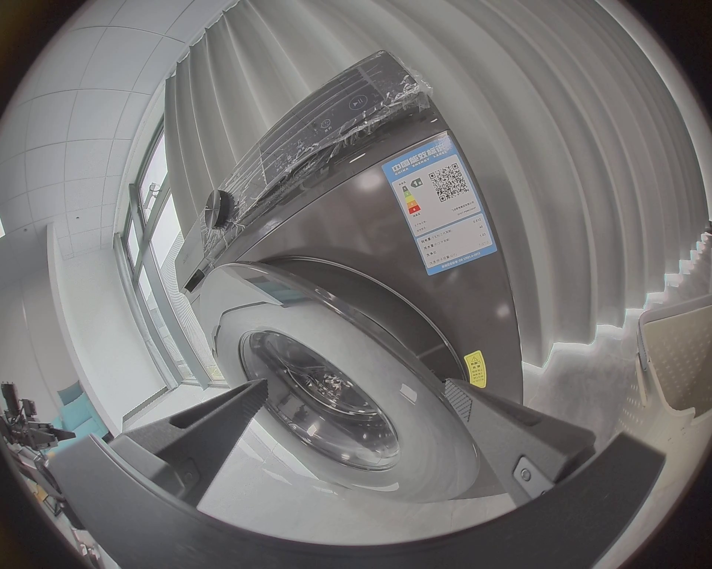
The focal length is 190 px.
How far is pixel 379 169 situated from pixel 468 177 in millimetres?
77

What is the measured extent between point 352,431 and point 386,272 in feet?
1.163

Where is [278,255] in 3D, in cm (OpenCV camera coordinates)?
(-9.4, -3.5, 22.4)

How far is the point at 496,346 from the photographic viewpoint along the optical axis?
6.48 inches

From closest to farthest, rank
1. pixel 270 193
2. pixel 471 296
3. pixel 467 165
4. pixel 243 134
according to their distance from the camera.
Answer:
pixel 467 165
pixel 471 296
pixel 270 193
pixel 243 134

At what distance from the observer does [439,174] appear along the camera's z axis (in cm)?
14.0

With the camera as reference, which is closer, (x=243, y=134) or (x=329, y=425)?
(x=329, y=425)

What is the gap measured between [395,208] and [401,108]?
90 millimetres

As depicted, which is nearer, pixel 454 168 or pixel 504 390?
pixel 454 168

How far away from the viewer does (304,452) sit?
328mm

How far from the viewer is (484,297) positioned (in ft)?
0.516

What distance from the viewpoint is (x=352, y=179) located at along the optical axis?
0.166m

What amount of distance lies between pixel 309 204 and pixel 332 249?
2.09 inches

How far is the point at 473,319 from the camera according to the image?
0.167 m

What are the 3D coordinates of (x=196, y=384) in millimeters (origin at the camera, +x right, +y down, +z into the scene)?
(-2249, 1425, 2038)

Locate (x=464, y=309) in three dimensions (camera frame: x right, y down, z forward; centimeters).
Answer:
(10.3, 2.5, 16.7)

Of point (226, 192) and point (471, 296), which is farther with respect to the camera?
point (226, 192)

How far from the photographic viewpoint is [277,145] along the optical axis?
0.180m

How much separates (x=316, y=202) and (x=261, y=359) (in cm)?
30.9

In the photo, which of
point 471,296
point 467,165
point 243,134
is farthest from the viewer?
point 243,134

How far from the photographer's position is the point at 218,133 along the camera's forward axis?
2.159 ft

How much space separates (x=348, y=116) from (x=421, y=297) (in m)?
0.185

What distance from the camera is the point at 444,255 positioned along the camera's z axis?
160mm
